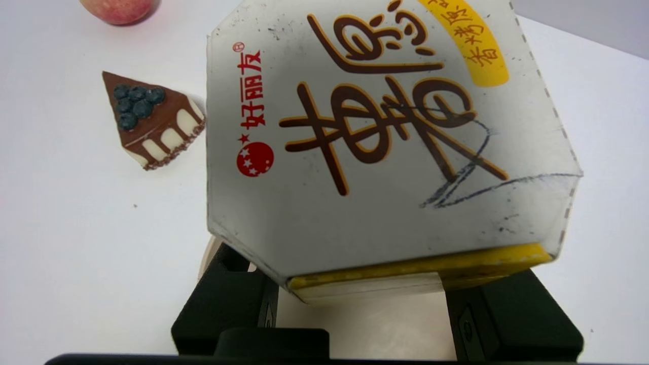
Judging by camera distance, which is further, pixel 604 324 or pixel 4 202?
pixel 4 202

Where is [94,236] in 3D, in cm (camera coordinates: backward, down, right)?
(-29.5, 4.5, -21.0)

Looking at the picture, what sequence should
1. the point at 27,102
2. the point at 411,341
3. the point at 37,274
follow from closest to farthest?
1. the point at 411,341
2. the point at 37,274
3. the point at 27,102

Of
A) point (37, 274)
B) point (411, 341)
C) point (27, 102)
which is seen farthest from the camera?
point (27, 102)

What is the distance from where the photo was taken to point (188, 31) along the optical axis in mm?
386

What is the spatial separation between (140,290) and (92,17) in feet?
1.099

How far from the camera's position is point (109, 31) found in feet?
1.261

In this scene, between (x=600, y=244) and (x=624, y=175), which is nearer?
(x=600, y=244)

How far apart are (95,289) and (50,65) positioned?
263 millimetres

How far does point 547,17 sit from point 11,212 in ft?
1.979

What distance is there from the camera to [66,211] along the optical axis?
0.996 ft

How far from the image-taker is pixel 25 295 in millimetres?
276

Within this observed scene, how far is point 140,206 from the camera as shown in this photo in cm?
30.6

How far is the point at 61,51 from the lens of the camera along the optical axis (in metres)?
0.371

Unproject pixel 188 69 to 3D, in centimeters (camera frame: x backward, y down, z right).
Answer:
(-36.6, -13.0, -15.4)

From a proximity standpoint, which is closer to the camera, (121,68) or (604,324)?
(604,324)

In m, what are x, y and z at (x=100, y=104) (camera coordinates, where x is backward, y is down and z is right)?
(-0.347, -0.087, -0.240)

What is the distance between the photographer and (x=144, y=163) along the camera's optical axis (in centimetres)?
30.4

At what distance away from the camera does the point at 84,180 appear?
315 mm

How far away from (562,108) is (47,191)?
1.730 ft

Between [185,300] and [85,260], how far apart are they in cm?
9.8

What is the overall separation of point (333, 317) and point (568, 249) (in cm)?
22.1

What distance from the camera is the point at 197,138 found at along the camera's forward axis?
0.333 m
